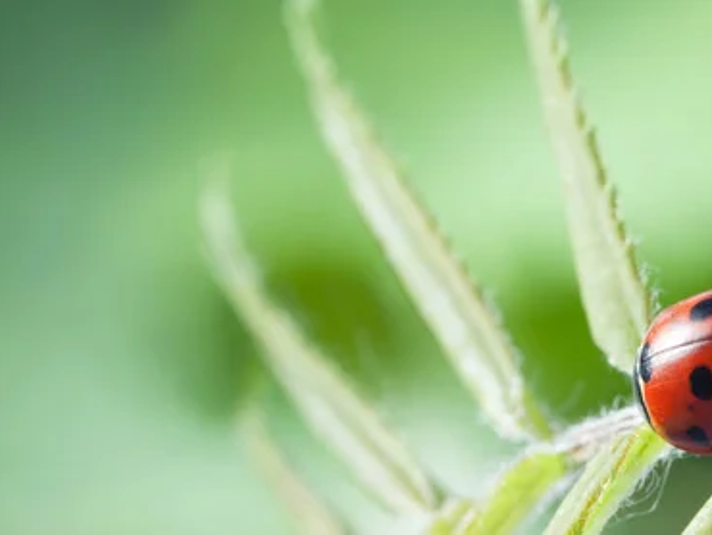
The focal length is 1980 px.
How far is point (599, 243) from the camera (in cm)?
6.0
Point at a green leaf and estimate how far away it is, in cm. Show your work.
Location: (312, 376)
Edge pixels: (201, 214), (416, 514)
Apparent size = sqrt((416 - 201)^2 + (514 - 214)^2) = 369 px
Physical size: about 1.4 cm
Distance from the camera = focal length * physical size / apparent size = 1980 * 1.4 / 369 = 7.5 cm
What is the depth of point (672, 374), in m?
0.063
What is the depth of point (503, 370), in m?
0.066
